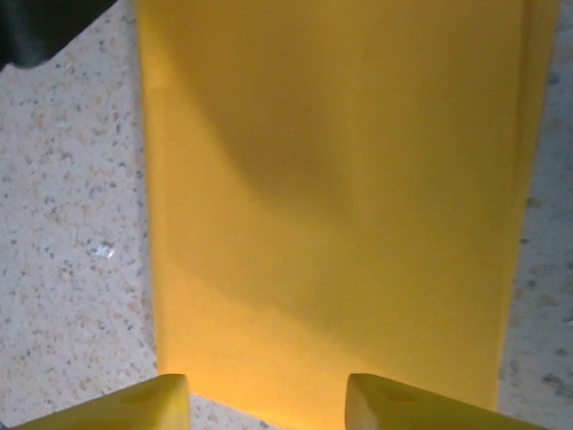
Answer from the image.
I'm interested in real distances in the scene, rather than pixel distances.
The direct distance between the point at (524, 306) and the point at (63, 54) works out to 15.0 centimeters.
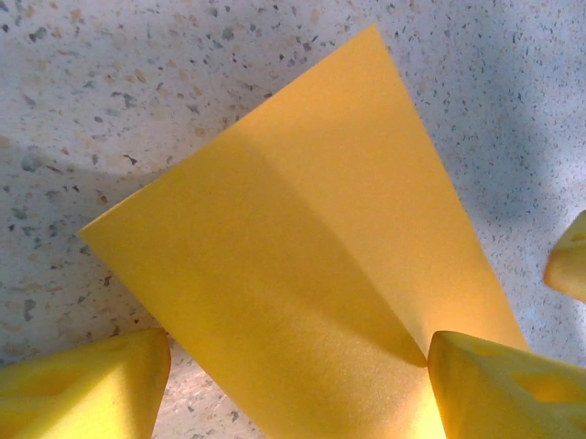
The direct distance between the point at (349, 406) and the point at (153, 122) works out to 9.2 centimeters.
